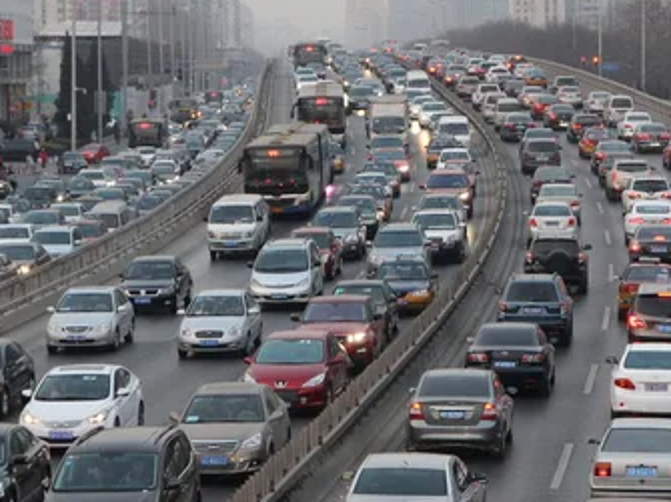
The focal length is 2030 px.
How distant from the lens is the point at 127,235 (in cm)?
5975

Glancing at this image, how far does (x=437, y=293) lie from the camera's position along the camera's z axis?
4806 centimetres

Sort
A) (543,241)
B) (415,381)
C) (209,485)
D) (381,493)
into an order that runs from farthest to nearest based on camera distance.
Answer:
1. (543,241)
2. (415,381)
3. (209,485)
4. (381,493)

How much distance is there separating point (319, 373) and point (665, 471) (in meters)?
9.58

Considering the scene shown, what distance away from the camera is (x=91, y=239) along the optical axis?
60771mm

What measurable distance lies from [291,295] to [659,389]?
53.3 ft

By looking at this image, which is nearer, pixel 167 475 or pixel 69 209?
pixel 167 475

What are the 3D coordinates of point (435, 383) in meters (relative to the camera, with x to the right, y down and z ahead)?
(1.46, 1.93, 29.58)

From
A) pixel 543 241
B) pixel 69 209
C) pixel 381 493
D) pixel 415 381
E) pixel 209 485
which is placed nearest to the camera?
pixel 381 493

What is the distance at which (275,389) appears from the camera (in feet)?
107

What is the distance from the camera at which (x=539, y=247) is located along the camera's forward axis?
49.6 m

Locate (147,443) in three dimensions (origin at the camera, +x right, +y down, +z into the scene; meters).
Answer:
(-2.09, 2.14, 22.55)

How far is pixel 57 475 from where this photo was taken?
22.4 metres

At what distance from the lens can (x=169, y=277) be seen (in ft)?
158

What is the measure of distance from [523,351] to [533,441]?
3.70 metres

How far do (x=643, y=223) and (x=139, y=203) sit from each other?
20.7 m

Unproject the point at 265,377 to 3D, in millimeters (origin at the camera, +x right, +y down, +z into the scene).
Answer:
(-1135, 2042, 32837)

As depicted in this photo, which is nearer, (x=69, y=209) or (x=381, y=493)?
(x=381, y=493)

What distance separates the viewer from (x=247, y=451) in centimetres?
2698

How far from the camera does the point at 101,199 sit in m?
71.9

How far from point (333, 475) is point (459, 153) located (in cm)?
5135

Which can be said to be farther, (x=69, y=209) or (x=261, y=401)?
(x=69, y=209)

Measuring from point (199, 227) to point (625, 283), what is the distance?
83.1 ft
